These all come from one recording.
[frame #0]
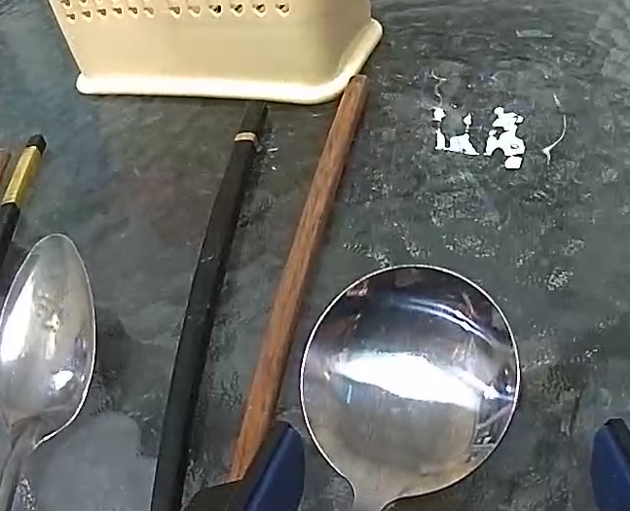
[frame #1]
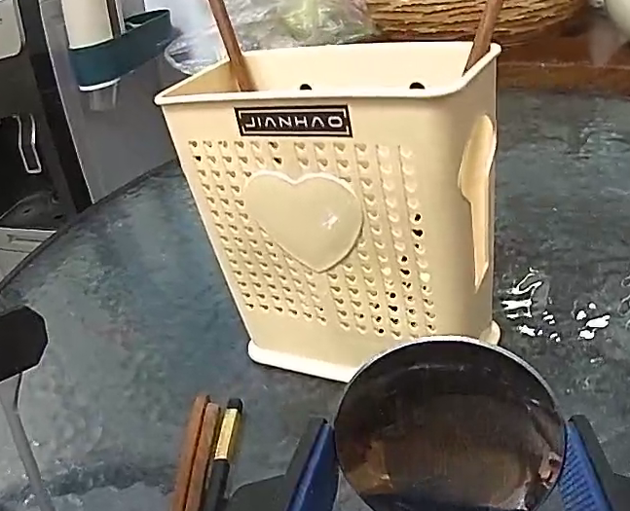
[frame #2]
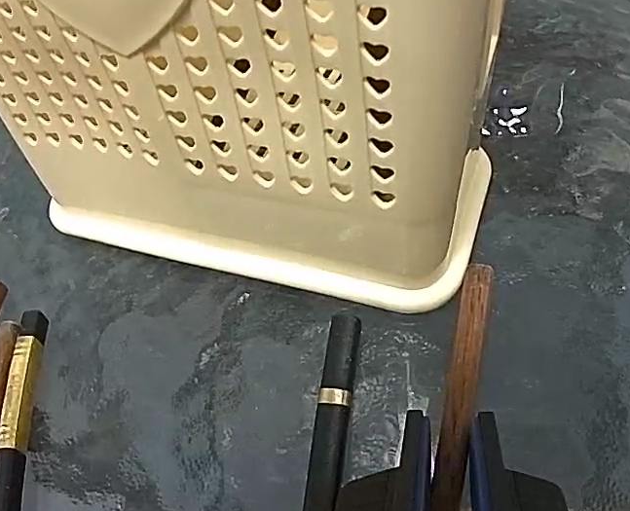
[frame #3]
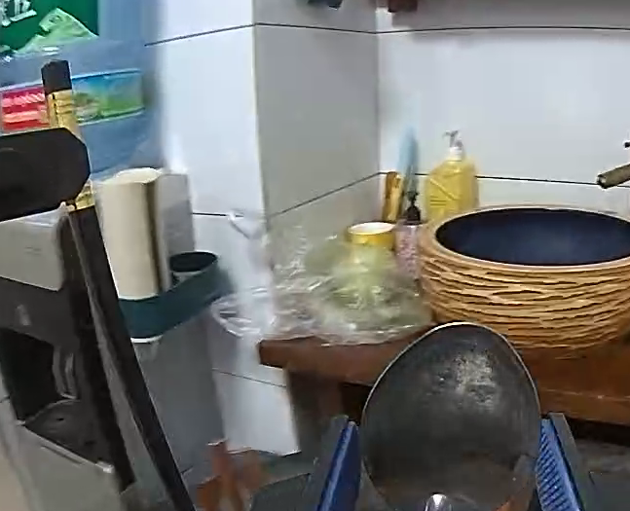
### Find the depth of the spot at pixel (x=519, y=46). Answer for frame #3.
around 103.5 cm

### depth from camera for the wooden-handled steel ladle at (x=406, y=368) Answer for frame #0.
around 11.6 cm

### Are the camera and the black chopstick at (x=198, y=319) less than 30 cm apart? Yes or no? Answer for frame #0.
yes

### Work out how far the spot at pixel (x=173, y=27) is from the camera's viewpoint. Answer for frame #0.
around 21.3 cm

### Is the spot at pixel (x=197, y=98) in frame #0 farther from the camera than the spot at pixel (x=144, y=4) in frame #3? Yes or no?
no

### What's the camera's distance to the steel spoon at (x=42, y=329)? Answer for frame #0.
around 14.3 cm

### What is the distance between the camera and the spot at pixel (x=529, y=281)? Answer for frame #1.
around 34.6 cm

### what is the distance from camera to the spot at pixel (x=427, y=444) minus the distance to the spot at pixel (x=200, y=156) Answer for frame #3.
around -86.1 cm

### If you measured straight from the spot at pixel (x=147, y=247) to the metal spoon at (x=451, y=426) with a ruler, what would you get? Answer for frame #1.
around 40.9 cm

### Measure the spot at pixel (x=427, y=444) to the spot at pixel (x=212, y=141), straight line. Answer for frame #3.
around 88.8 cm

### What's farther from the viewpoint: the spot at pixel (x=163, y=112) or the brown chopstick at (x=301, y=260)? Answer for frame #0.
the spot at pixel (x=163, y=112)

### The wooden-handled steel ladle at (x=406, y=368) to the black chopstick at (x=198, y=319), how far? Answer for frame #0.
around 6.4 cm

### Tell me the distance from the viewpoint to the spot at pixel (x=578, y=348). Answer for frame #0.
around 13.4 cm

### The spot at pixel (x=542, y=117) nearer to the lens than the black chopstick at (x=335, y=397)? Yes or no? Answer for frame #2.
no

